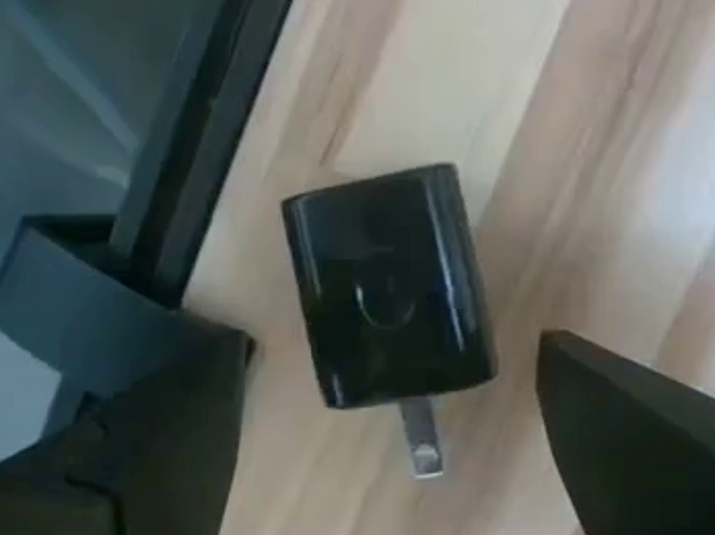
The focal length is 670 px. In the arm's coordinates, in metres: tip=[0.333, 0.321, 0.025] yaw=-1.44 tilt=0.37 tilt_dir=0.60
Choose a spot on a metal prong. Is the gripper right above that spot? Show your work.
Metal prong: pixel (423, 439)
Spot straight below the gripper: (396, 350)
Gap right in the image ≈ 0.004 m
Gap up in the image ≈ -0.020 m
Image right, in the arm's axes = (cos(yaw), sin(yaw)) = (cos(-1.44), sin(-1.44)) = (0.130, -0.991)
Image up, in the arm's axes = (-sin(yaw), cos(yaw)) = (0.991, 0.130)
Move = gap right × image right + gap up × image up = 0.004 × (0.130, -0.991) + (-0.020) × (0.991, 0.130) = (-0.019, -0.007) m
New position = tip + move = (0.333, 0.321) + (-0.019, -0.007) = (0.314, 0.314) m
Distance to move = √((-0.019)² + (-0.007)²) = 0.02025 m
Lined up (within 0.02 m)? 0.02025 ≥ 0.02, so no
